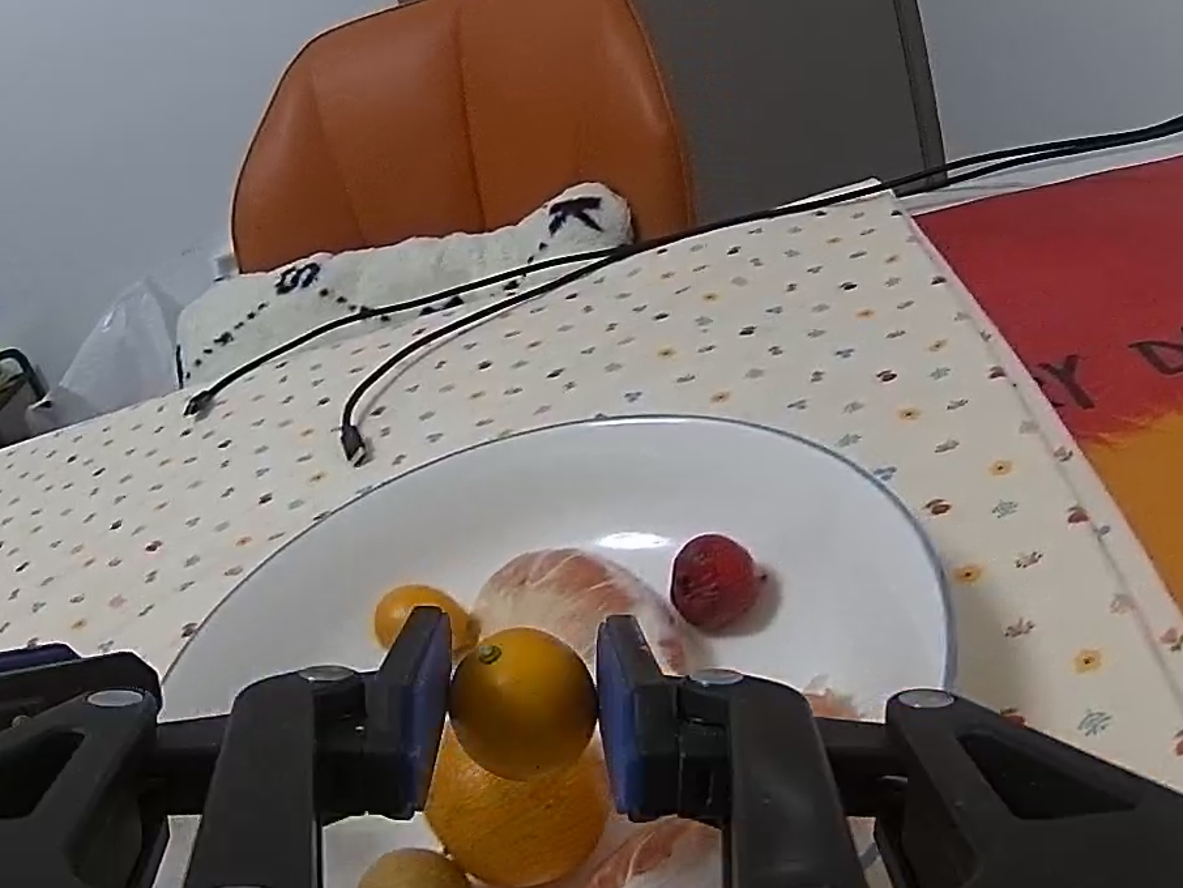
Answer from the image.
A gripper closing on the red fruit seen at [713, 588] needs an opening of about 0.024 meters.
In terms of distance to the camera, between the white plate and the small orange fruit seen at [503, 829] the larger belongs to the white plate.
